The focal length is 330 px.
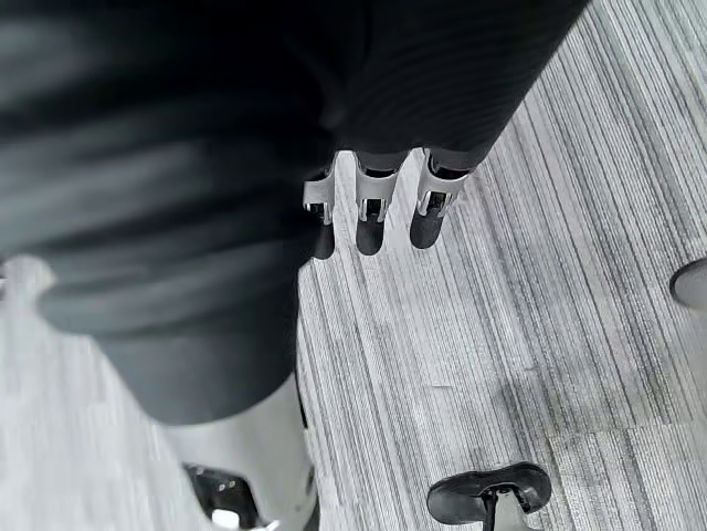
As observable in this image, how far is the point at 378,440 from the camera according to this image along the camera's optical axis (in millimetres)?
619

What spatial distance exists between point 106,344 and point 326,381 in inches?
25.28

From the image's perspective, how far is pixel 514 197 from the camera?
1.790 ft

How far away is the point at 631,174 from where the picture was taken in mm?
489

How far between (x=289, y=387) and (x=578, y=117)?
64.7cm

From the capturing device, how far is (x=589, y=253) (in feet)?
1.66

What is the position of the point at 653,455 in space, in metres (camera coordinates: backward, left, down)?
(-0.464, -0.437, 0.249)

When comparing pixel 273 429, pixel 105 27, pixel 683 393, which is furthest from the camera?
pixel 683 393

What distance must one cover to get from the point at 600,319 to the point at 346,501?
1.789 feet

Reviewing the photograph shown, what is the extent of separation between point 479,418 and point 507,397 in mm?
57

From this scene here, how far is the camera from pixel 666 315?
0.47m

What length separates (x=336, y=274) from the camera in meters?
0.67

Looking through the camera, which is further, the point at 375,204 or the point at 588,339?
the point at 588,339

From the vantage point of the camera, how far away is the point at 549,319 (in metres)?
0.52

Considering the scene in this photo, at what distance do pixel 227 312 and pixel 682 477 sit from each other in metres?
0.68

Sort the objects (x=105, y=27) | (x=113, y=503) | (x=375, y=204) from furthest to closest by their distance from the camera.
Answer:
(x=113, y=503)
(x=375, y=204)
(x=105, y=27)

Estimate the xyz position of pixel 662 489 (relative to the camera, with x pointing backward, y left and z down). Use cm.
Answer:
(-45.7, -44.7, 29.6)

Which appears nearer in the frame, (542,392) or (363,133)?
(363,133)

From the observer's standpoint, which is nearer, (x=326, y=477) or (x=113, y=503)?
(x=326, y=477)

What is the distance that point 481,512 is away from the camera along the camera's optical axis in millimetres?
478

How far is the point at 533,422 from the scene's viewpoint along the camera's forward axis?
52.3cm

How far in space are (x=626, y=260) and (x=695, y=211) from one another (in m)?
0.11

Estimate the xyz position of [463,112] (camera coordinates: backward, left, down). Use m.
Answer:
(-0.080, -0.028, -0.040)
